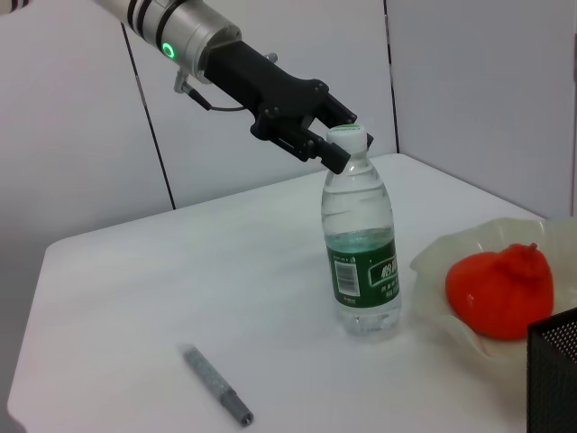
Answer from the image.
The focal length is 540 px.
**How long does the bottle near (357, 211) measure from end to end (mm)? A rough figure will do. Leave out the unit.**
184

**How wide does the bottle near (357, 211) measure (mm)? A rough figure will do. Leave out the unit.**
59

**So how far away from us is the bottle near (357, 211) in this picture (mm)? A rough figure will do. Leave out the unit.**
446

